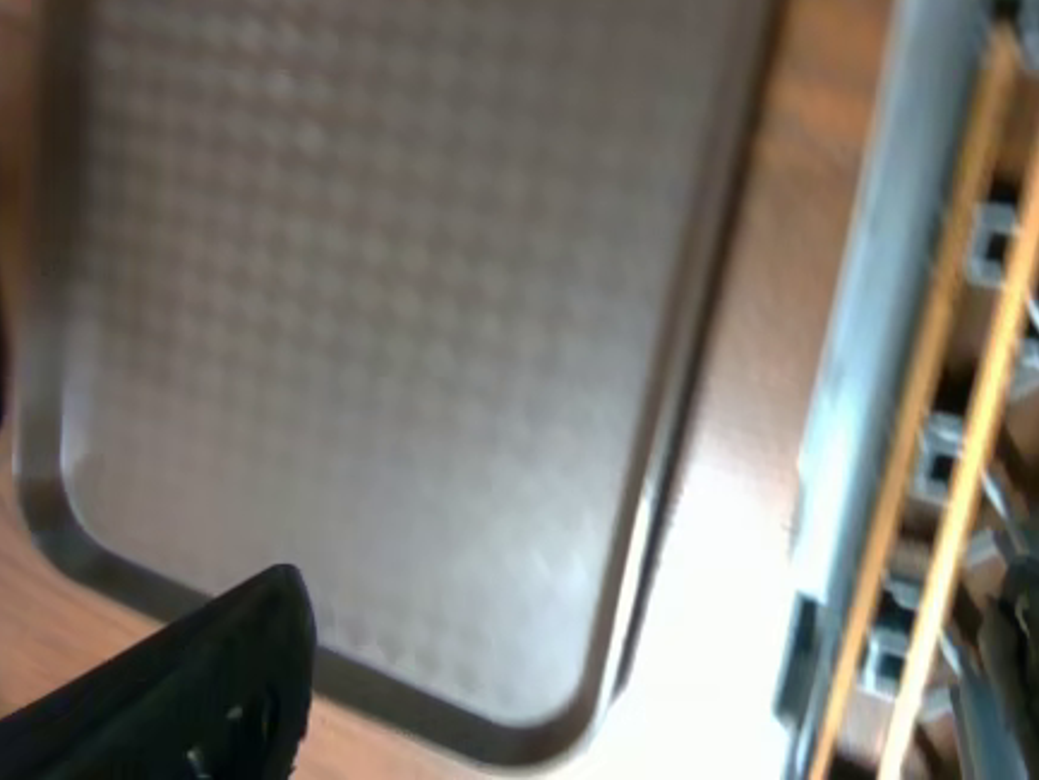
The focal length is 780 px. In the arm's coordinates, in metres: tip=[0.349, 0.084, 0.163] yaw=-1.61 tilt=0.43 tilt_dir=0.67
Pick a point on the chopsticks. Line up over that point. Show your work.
Chopsticks: at (997, 358)
Going straight down, the gripper lands at: (790, 397)
Offset right in the image ≈ 0.060 m
Offset up in the image ≈ 0.017 m
Image right, in the arm's axes = (cos(yaw), sin(yaw)) = (cos(-1.61), sin(-1.61)) = (-0.039, -0.999)
Image up, in the arm's axes = (-sin(yaw), cos(yaw)) = (0.999, -0.039)
Move = offset right * image right + offset up * image up = 0.060 * (-0.039, -0.999) + 0.017 * (0.999, -0.039) = (0.015, -0.061) m
New position = tip + move = (0.349, 0.084) + (0.015, -0.061) = (0.364, 0.023) m
Distance to move = sqrt(0.015^2 + (-0.061)^2) = 0.063 m
Already lined up (within 0.02 m)? 0.063 >= 0.02, so no
